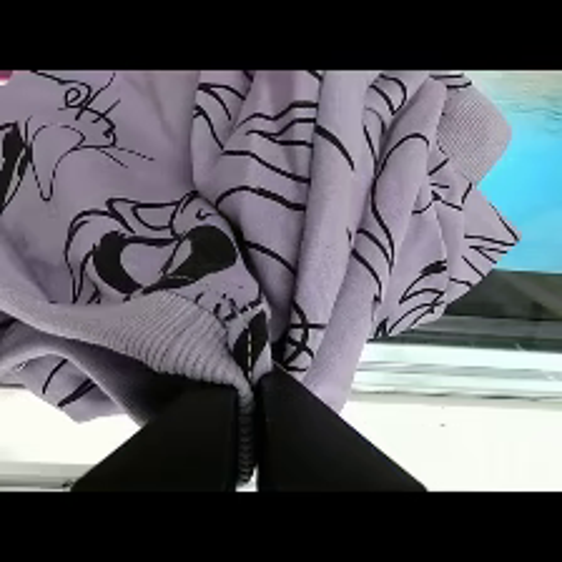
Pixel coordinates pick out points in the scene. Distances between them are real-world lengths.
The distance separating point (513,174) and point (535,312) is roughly 4.1 inches.
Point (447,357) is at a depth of 16.9 inches.
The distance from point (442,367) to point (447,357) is 0.3 inches.
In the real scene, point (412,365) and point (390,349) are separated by 0.9 inches, point to point.
